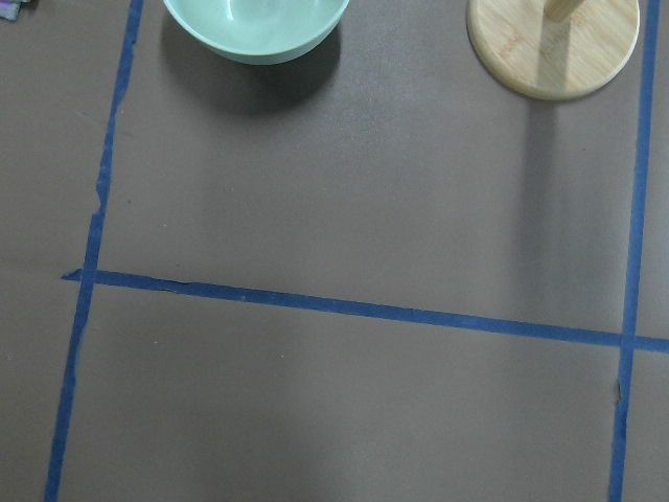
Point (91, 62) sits 0.362 m from the camera.
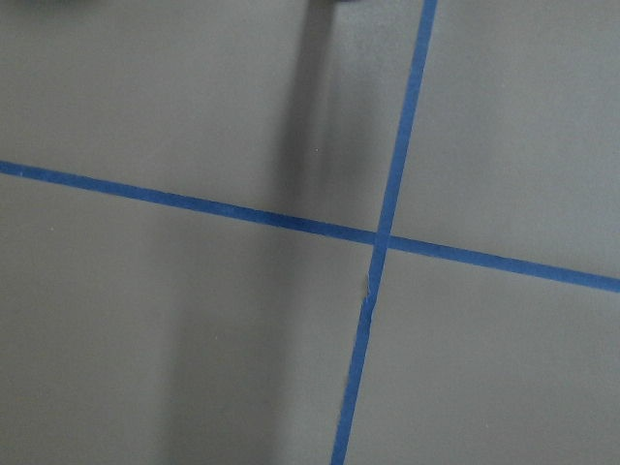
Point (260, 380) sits 0.344 m from the camera.
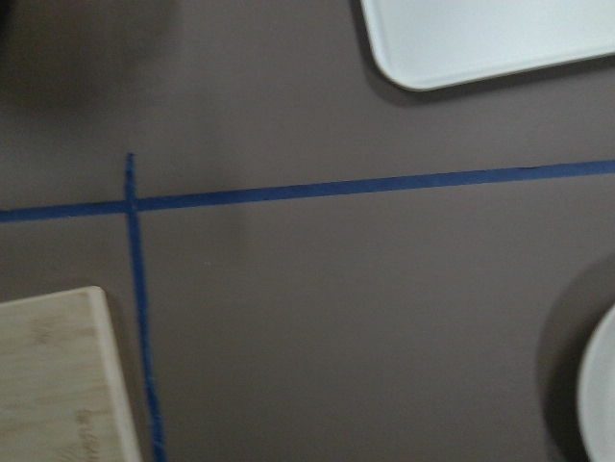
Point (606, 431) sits 0.316 m from the camera.
